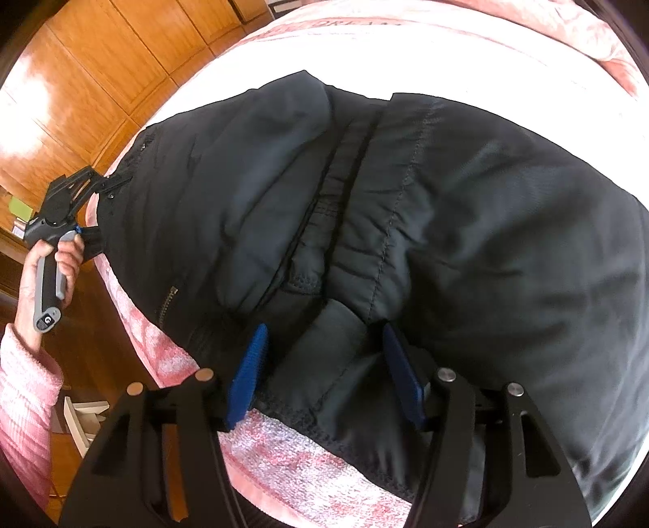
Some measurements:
the surface at column 171, row 330 depth (from camera) ... 16 centimeters.
the surface at column 250, row 294 rearward offset from the surface at column 200, row 452 ... 10 centimeters.
camera depth of the surface at column 220, row 76 ... 37 centimeters.
the surface at column 284, row 399 z distance from camera ... 11 centimeters.
the surface at column 129, row 268 camera distance ... 20 centimeters.
the surface at column 146, row 355 depth from viewpoint ... 17 centimeters.
range the surface at column 250, row 294 to the surface at column 200, row 452 ... 10 centimeters.
